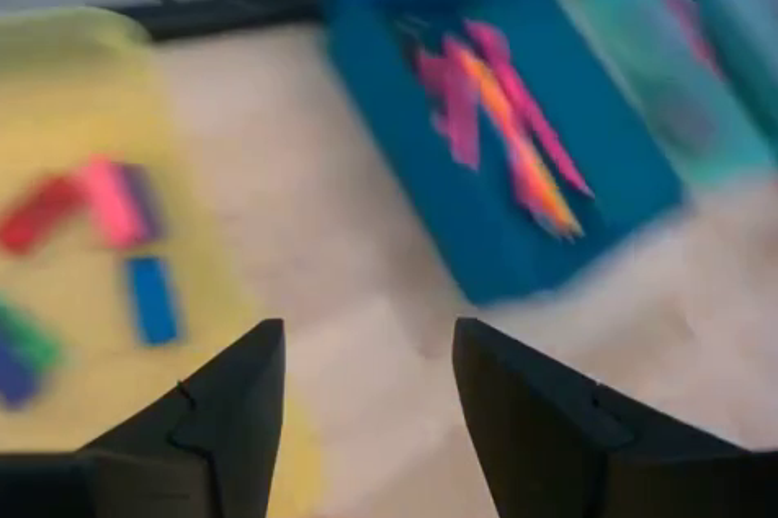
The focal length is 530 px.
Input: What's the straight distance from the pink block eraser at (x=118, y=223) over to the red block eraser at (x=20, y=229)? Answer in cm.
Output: ~4.7 centimetres.
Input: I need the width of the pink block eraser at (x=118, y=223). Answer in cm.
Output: ~2.1 centimetres.
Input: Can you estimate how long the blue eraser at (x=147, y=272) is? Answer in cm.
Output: ~4.7 centimetres.
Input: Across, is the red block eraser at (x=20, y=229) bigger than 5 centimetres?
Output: No.
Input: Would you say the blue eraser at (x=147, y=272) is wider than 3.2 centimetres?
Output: No.
